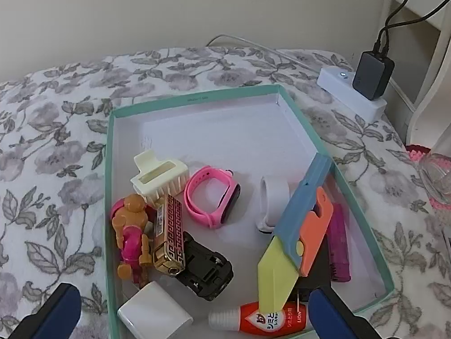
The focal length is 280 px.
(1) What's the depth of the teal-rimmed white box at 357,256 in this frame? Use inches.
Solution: 8.9 inches
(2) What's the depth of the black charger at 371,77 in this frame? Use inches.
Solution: 11.7 inches
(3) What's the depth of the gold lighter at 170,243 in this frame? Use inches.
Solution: 8.2 inches
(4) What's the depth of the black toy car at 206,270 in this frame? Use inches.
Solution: 7.8 inches
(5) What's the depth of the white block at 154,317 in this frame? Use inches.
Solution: 7.5 inches
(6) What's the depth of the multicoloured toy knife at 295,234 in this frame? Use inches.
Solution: 6.9 inches
